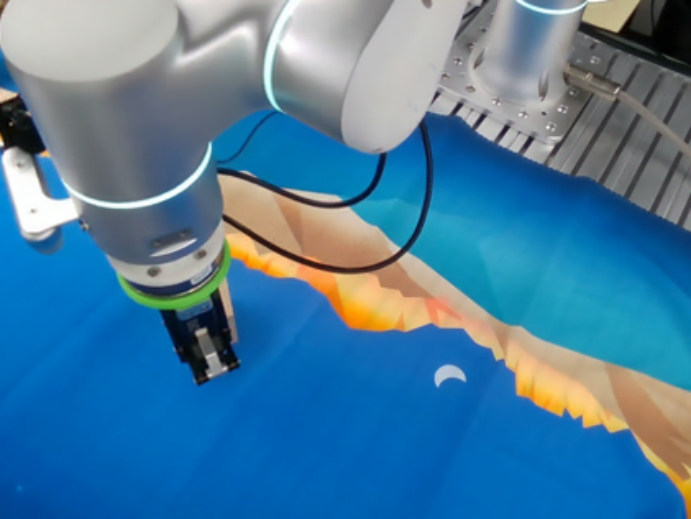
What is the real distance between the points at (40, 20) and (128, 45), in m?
0.04
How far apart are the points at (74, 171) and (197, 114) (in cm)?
8.1
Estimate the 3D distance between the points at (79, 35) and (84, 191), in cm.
12.9
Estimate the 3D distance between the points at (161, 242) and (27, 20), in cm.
18.9
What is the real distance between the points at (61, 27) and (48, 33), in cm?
0.8
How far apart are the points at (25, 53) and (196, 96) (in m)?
0.10
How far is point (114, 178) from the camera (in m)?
0.45
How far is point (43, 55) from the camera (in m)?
0.38
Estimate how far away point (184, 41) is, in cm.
41.9
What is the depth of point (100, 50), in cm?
38.2
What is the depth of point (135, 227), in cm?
49.7
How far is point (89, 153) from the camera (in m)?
0.44
